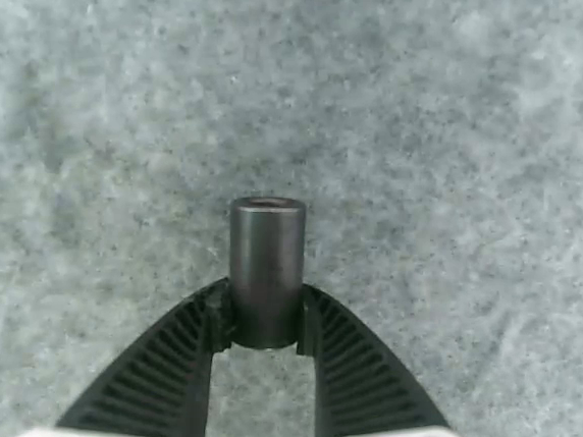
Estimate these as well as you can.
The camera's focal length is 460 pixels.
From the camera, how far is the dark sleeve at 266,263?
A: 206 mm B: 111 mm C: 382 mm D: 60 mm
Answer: B: 111 mm
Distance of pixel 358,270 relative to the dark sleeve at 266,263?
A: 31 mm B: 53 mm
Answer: A: 31 mm
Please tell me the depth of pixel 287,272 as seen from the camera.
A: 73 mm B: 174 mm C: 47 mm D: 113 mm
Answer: D: 113 mm
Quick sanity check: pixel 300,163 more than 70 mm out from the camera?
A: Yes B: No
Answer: A: Yes
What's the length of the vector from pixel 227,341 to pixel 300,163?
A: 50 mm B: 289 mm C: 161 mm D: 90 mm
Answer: A: 50 mm
